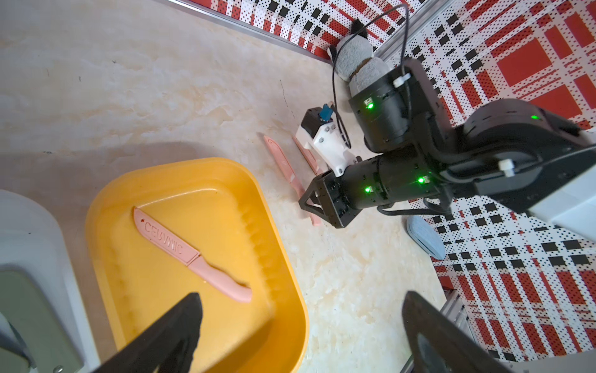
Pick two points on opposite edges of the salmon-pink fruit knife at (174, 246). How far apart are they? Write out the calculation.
Actual span ~ 16.9 cm
Endpoints: (133, 217), (249, 300)
Span in the image = sqrt((249 - 133)**2 + (300 - 217)**2) = 143 px
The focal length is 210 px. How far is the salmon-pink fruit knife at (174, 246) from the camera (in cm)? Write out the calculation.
Distance = focal length * actual span / span in the image = 210 * 16.9 / 143 = 24.8 cm
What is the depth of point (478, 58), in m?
0.537
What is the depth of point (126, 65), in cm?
28.6
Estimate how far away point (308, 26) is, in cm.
55.7
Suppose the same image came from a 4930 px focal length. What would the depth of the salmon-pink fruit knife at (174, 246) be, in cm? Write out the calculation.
Distance = focal length * actual span / span in the image = 4930 * 16.9 / 143 = 582.6 cm
